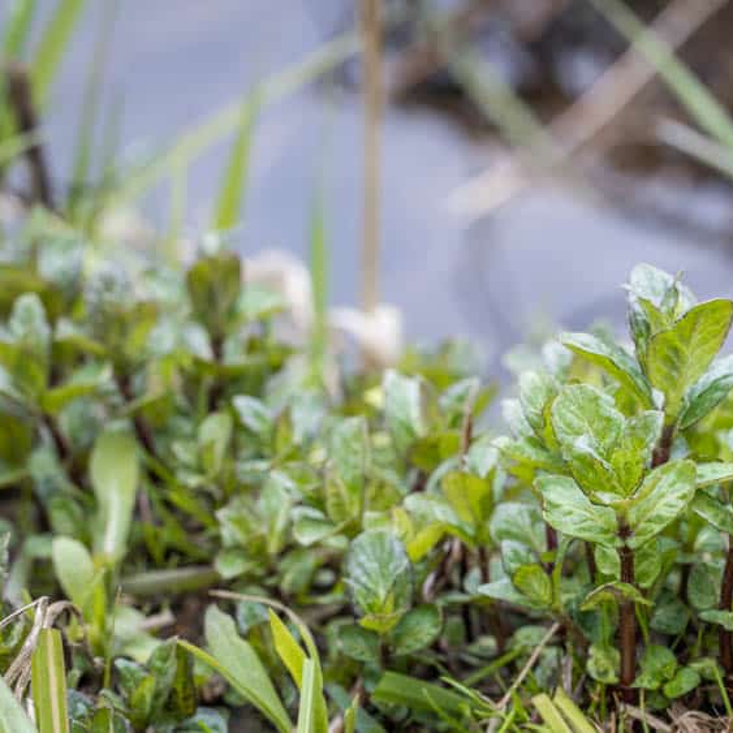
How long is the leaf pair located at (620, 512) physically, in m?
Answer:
Best guess, 0.042 m.
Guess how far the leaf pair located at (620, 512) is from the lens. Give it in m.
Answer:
0.488 m from the camera.
